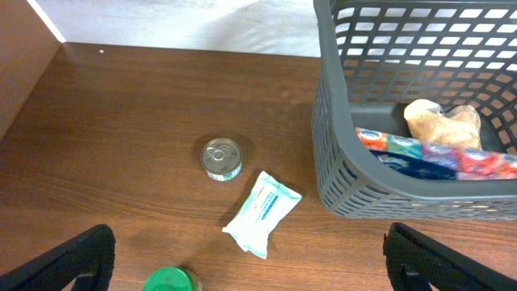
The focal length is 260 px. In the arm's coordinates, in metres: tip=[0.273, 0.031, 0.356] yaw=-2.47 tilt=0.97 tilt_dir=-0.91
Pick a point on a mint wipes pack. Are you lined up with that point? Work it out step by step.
Mint wipes pack: at (271, 200)
Going straight down, the gripper lands at: (254, 280)
Offset right in the image ≈ 0.028 m
Offset up in the image ≈ 0.122 m
Image right, in the arm's axes = (cos(yaw), sin(yaw)) = (cos(-2.47), sin(-2.47)) = (-0.783, -0.622)
Image up, in the arm's axes = (-sin(yaw), cos(yaw)) = (0.622, -0.783)
Move = offset right × image right + offset up × image up = 0.028 × (-0.783, -0.622) + 0.122 × (0.622, -0.783) = (0.054, -0.113) m
Target = tip + move = (0.273, 0.031) + (0.054, -0.113) = (0.327, -0.082) m
Length of the move = √(0.054² + (-0.113)²) = 0.125 m
Lined up (within 0.02 m)? 0.125 ≥ 0.02, so no
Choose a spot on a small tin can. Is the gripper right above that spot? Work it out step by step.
Small tin can: at (221, 154)
Going straight down, the gripper lands at: (254, 280)
Offset right in the image ≈ -0.064 m
Offset up in the image ≈ 0.205 m
Image right, in the arm's axes = (cos(yaw), sin(yaw)) = (cos(-2.47), sin(-2.47)) = (-0.783, -0.622)
Image up, in the arm's axes = (-sin(yaw), cos(yaw)) = (0.622, -0.783)
Move = offset right × image right + offset up × image up = -0.064 × (-0.783, -0.622) + 0.205 × (0.622, -0.783) = (0.178, -0.121) m
Target = tip + move = (0.273, 0.031) + (0.178, -0.121) = (0.451, -0.090) m
Length of the move = √(0.178² + (-0.121)²) = 0.215 m
Lined up (within 0.02 m)? 0.215 ≥ 0.02, so no
